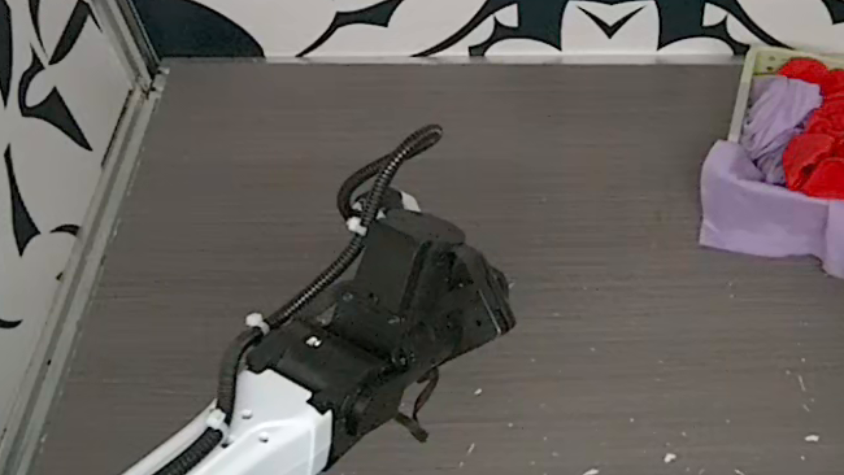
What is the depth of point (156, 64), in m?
1.27
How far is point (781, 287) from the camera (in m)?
1.03
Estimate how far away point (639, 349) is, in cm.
98.2
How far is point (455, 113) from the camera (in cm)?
125.8
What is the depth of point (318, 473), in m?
0.58
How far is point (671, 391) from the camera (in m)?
0.95
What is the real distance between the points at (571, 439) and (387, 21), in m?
0.59
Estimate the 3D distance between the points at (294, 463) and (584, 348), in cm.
45.1
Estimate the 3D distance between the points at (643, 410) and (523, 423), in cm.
11.5
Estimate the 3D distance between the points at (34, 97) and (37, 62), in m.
0.04
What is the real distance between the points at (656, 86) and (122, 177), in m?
0.67
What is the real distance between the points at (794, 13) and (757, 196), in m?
0.32
